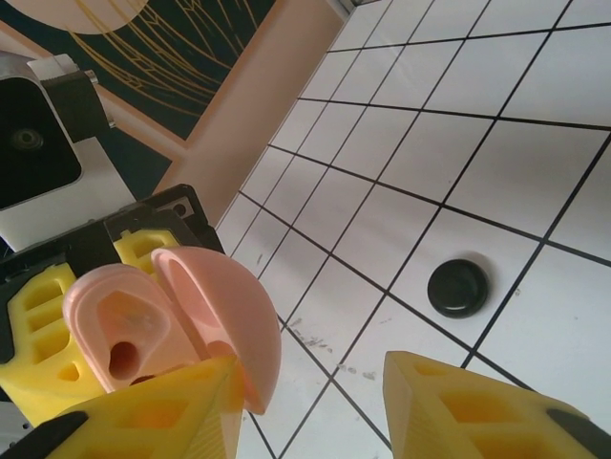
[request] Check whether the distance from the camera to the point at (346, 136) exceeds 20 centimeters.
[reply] yes
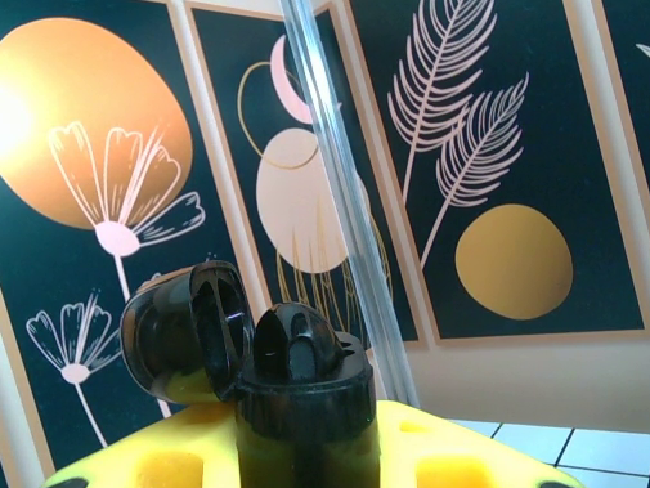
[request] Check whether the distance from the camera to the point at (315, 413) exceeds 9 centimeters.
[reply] no
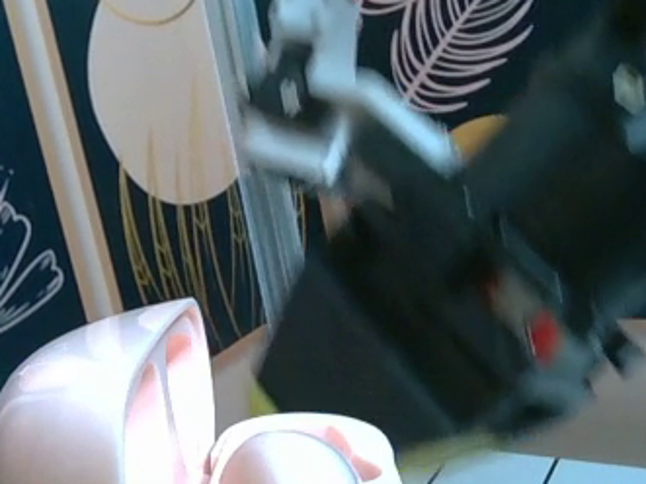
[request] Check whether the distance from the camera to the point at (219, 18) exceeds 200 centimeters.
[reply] no
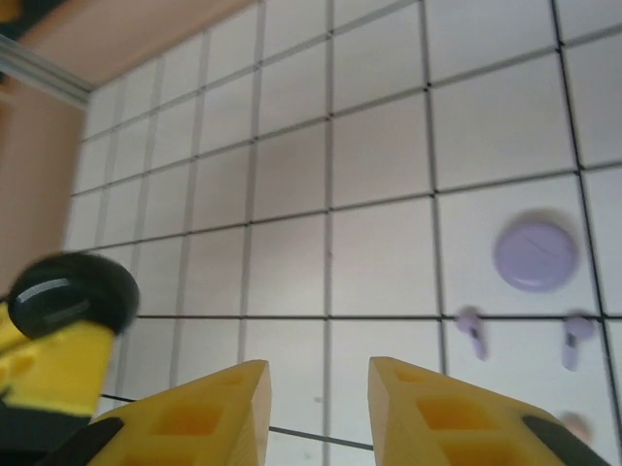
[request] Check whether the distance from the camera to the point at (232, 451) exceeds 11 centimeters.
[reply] no
